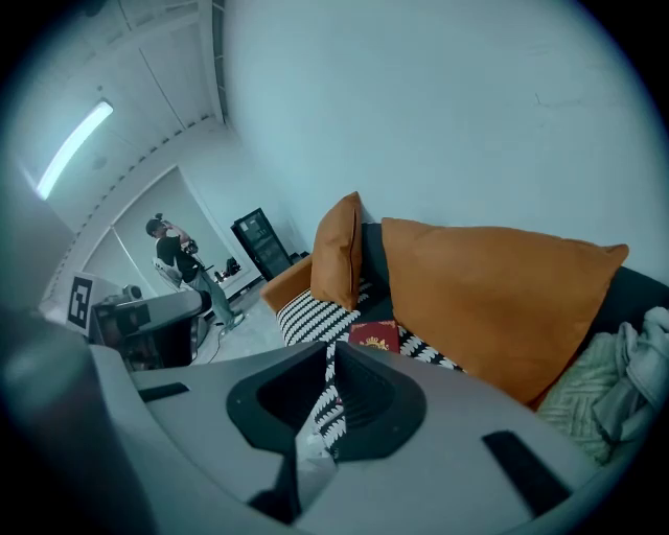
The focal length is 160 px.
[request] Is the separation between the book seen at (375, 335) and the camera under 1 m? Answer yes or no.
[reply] yes
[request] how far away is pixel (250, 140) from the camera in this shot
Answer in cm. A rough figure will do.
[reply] It's roughly 143 cm from the lens.
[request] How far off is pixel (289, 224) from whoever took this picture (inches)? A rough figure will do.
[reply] The camera is 94 in from pixel (289, 224).
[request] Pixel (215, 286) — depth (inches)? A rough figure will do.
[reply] Roughly 67 in.
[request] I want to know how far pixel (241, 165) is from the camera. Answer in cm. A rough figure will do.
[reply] About 195 cm.
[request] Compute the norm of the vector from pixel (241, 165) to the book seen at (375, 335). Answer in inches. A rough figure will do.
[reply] Looks like 108 in.
